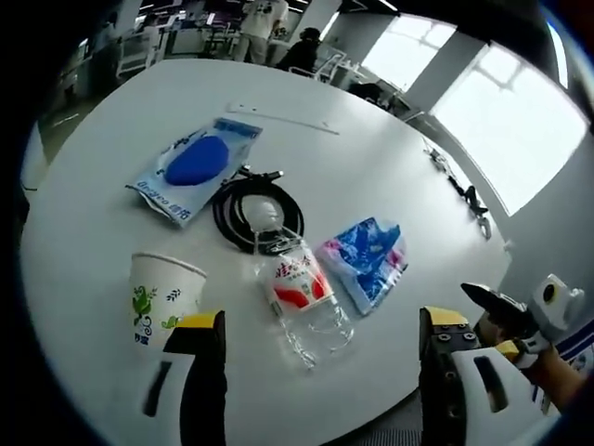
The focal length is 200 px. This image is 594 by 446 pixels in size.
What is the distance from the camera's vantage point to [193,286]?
0.124 metres

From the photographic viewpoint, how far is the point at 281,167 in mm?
311

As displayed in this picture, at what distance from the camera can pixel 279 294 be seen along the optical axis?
0.509ft

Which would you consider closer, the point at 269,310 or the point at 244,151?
the point at 269,310

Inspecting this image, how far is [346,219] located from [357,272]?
4.70 inches

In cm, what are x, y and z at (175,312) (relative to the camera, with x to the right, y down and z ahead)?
(-9.8, 5.8, 10.2)

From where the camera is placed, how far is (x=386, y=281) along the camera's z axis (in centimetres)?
26.7

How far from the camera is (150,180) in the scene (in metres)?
0.182

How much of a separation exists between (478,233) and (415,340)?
0.740 meters

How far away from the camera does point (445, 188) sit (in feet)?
2.311

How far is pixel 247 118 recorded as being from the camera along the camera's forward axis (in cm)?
35.5

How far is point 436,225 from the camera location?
0.462 meters

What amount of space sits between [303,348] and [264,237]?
126 millimetres

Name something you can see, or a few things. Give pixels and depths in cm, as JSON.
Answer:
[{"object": "cup", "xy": [161, 296], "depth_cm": 9.8}, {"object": "tabletop", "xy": [371, 176], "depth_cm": 42.8}]

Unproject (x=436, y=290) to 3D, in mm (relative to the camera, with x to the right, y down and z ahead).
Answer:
(236, 120, 322)

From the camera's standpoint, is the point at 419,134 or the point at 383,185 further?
the point at 419,134

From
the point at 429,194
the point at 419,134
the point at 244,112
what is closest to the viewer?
the point at 244,112

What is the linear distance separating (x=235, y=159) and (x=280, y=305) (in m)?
0.214
